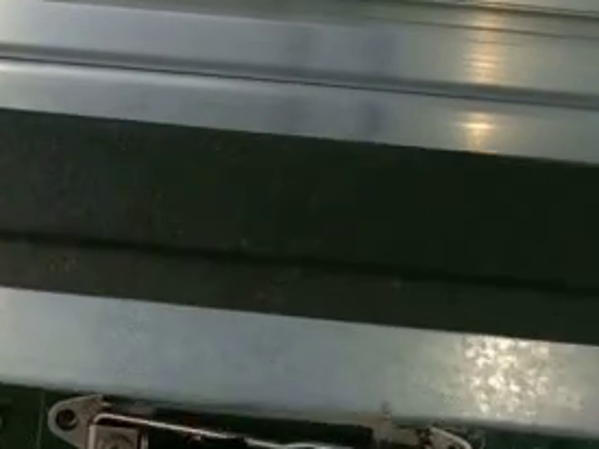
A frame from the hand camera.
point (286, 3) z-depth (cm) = 23
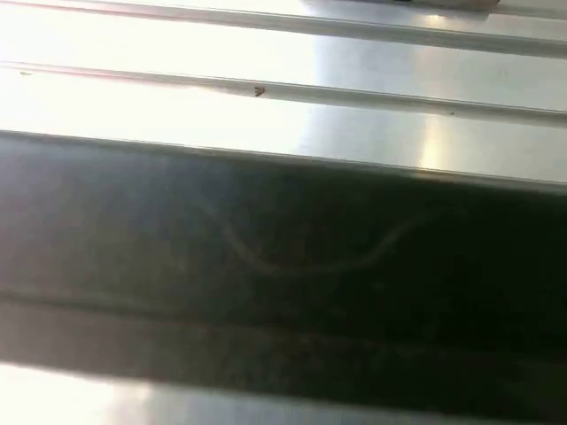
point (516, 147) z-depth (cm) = 20
